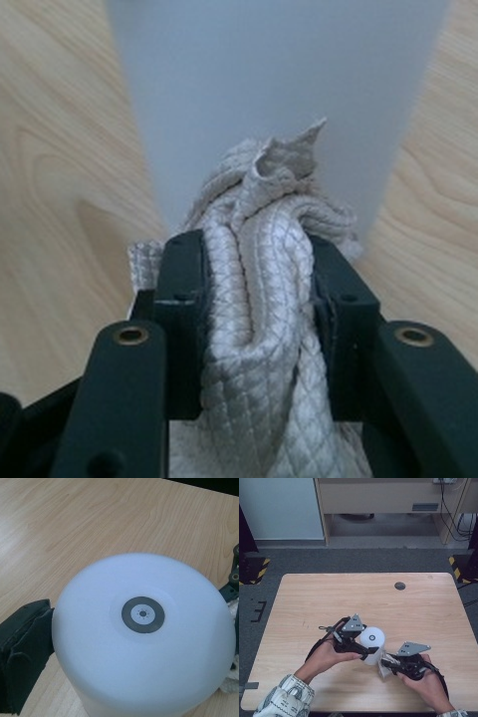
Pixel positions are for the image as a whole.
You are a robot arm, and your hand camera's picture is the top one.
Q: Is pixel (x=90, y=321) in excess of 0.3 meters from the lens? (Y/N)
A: N
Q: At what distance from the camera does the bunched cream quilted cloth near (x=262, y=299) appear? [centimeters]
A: 8.5
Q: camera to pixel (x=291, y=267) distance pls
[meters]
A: 0.092
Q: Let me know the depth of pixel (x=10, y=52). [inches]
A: 10.7
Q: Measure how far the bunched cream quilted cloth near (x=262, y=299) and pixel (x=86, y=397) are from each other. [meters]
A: 0.040
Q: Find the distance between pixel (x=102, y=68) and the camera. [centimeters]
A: 25.6
